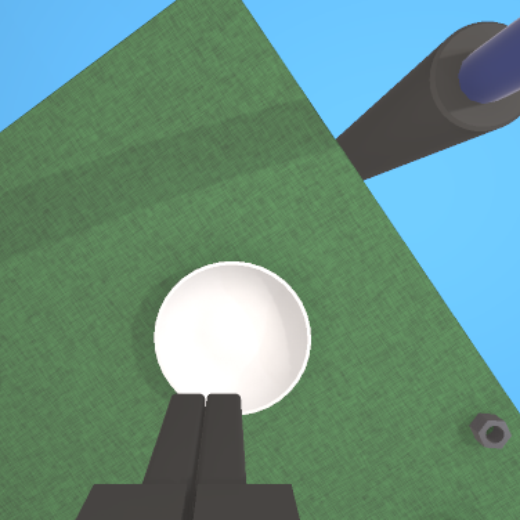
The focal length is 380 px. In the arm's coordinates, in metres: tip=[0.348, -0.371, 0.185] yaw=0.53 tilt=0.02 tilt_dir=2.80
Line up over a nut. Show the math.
Nut: at (495, 436)
Going straight down, the gripper lands at: (222, 309)
Error right in the image ≈ 0.250 m
Error up in the image ≈ -0.120 m
Image right, in the arm's axes = (cos(yaw), sin(yaw)) = (cos(0.53), sin(0.53)) = (0.863, 0.506)
Image up, in the arm's axes = (-sin(yaw), cos(yaw)) = (-0.506, 0.863)
Move = error right * image right + error up * image up = 0.250 * (0.863, 0.506) + (-0.120) * (-0.506, 0.863) = (0.276, 0.023) m
Goal = tip + move = (0.348, -0.371) + (0.276, 0.023) = (0.624, -0.348) m
Length of the move = sqrt(0.276^2 + 0.023^2) = 0.277 m
Lined up to begin with (within 0.02 m)? 0.277 >= 0.02, so no
